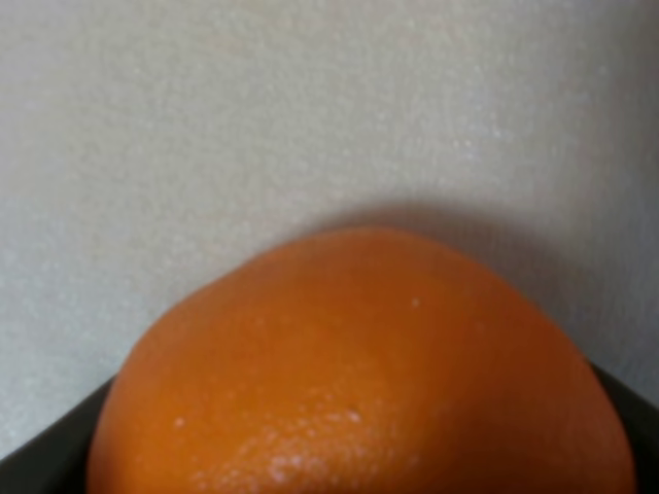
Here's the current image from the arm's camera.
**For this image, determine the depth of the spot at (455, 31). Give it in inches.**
Its depth is about 3.8 inches.

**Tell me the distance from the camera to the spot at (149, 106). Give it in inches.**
3.9 inches or so.

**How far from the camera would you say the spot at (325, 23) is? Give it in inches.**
3.8 inches.

